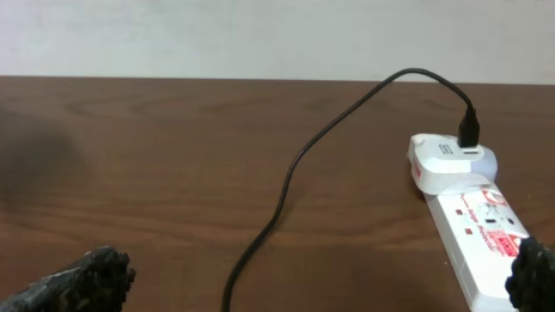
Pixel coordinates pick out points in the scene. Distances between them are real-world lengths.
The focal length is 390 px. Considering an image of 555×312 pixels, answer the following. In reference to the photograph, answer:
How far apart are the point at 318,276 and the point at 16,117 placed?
0.468m

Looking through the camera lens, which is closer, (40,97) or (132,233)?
(132,233)

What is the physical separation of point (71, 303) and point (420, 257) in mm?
276

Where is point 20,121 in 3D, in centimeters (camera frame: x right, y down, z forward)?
(-33.0, -4.6, 52.6)

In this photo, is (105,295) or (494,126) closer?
(105,295)

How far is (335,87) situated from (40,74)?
47.0 centimetres

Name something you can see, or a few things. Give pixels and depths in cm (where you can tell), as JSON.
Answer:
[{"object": "socket", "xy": [475, 231], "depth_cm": 28.2}, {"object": "charger cable", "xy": [278, 208]}]

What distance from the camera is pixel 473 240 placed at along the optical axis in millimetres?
275

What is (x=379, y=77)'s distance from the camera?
602mm

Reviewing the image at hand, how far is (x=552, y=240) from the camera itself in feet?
1.004

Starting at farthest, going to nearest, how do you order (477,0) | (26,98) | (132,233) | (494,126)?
(26,98)
(477,0)
(494,126)
(132,233)

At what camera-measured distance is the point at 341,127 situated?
1.572 ft

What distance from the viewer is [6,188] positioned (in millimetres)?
409

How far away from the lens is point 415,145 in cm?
35.3

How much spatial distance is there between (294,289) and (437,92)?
0.394m

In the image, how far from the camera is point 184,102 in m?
0.556

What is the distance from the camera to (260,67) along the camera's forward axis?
0.609 meters

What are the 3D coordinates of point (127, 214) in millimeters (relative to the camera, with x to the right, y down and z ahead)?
(-135, 53, 366)
